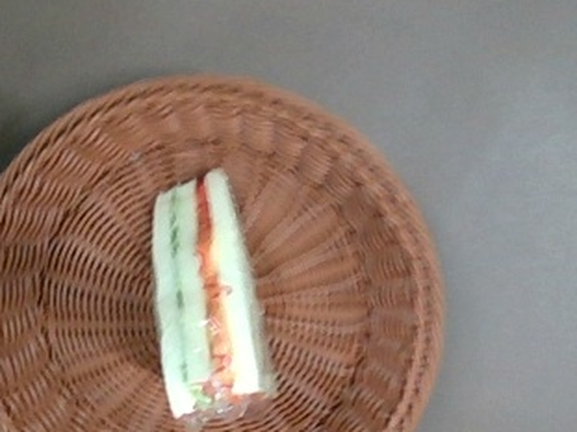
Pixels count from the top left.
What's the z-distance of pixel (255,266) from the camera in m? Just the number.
0.466

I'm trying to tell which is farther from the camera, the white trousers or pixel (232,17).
Not in the image

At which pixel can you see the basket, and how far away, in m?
(47,401), 0.463 meters

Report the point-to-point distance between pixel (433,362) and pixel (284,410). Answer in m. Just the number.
0.110

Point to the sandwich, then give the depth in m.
(212,317), 0.379 meters

